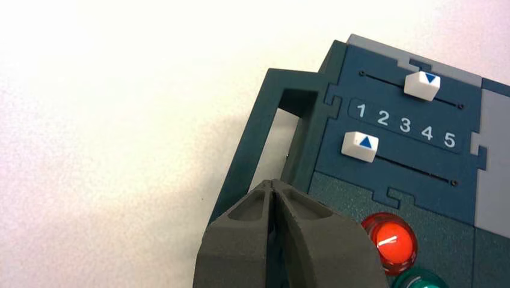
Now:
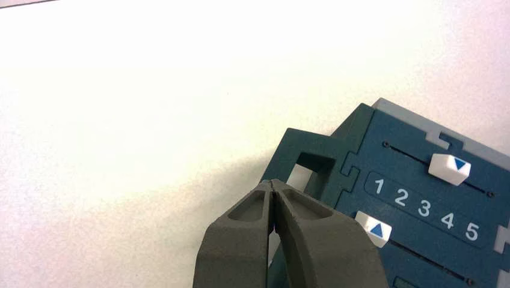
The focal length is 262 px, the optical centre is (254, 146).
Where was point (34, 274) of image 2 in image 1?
[19, 228]
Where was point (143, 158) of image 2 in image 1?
[135, 119]
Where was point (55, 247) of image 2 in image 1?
[42, 202]
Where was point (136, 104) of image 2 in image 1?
[131, 68]
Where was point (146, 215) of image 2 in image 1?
[136, 174]
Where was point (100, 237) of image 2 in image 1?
[89, 194]
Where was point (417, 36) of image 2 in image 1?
[407, 17]
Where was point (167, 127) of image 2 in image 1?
[160, 91]
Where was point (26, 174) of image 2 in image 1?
[15, 131]
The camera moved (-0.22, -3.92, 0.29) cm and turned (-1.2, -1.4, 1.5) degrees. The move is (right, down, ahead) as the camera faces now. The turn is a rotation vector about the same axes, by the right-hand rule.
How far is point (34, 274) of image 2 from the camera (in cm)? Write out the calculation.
Same point in image 1: (19, 228)
Lens distortion: small
Corrected for the turn = (19, 228) rotated by (1.2, 1.4, -1.5) degrees = (34, 226)
Parallax in y = 226 - 274 = -48 px
Pixels from centre = 226 - 146 = 80 px
Depth = (focal length · move down - pixels from centre · move ahead) / parallax = (262 · (-3.92) - 80 · 0.29) / (-48) = (-1027.04 - 23.2) / (-48) = -1050.24 / (-48) = 21.9 cm
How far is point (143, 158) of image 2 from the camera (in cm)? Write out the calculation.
Same point in image 1: (135, 119)
Lens distortion: small
Corrected for the turn = (135, 119) rotated by (1.2, 1.4, -1.5) degrees = (142, 117)
Parallax in y = 117 - 158 = -41 px
Pixels from centre = 117 - 146 = -29 px
Depth = (focal length · move down - pixels from centre · move ahead) / parallax = (262 · (-3.92) - (-29) · 0.29) / (-41) = (-1027.04 - (-8.41)) / (-41) = -1018.63 / (-41) = 24.8 cm
